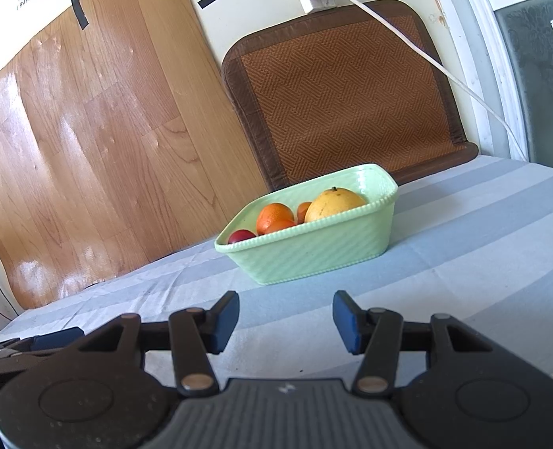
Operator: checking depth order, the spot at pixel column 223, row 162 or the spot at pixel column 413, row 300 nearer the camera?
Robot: It's the spot at pixel column 413, row 300.
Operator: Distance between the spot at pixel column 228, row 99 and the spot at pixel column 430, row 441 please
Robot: 49.4 cm
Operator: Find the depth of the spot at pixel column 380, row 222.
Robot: Roughly 22.3 cm from the viewpoint.
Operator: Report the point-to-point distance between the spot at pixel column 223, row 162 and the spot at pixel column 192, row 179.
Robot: About 6.3 cm apart.
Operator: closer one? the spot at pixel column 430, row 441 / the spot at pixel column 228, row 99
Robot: The spot at pixel column 430, row 441.
